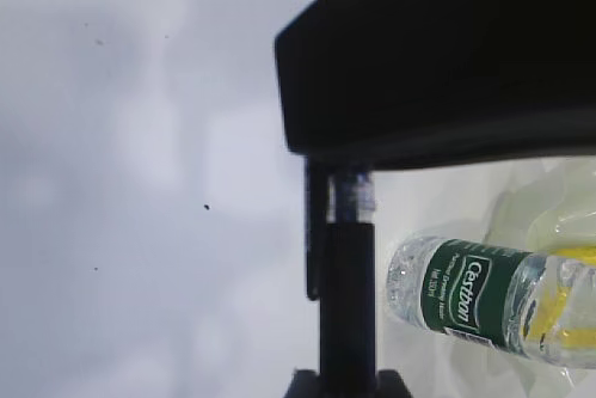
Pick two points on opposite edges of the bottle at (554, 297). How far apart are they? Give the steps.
Actual span ≈ 5.9 cm
Opposite edges: (540, 359), (565, 257)
Span in the image = √((565 − 540)² + (359 − 257)²) = 105 px
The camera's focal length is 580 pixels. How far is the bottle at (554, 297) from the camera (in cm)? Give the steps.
Depth = focal length × actual span / span in the image = 580 × 5.9 / 105 = 32.6 cm
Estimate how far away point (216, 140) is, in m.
0.267
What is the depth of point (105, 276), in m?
0.235
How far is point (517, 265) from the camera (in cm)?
33.5
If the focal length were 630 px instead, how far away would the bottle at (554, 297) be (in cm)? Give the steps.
Depth = focal length × actual span / span in the image = 630 × 5.9 / 105 = 35.4 cm
